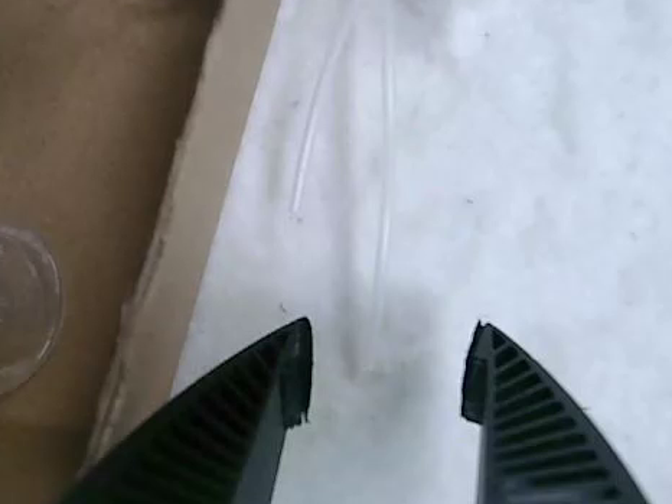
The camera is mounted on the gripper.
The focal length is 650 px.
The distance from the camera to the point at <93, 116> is 147 millimeters.
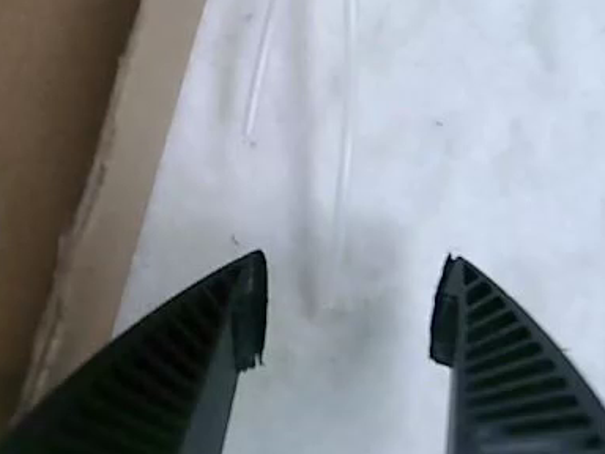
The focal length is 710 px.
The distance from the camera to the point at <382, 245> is 143 millimeters.
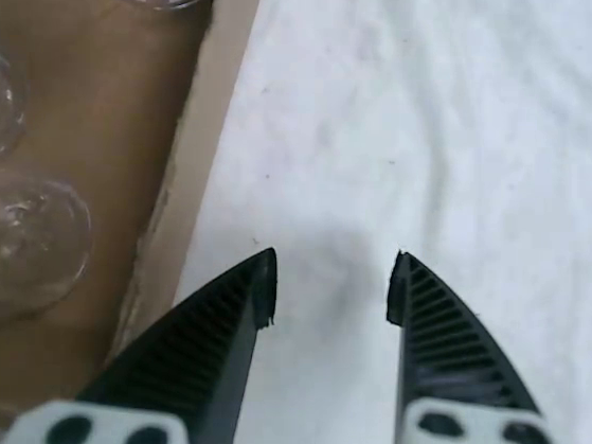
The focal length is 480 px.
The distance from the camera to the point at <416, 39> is 145 millimeters.
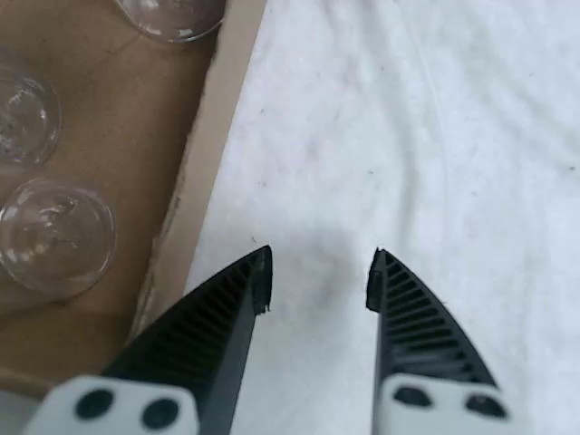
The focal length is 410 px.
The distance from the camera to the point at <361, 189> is 144 millimeters.
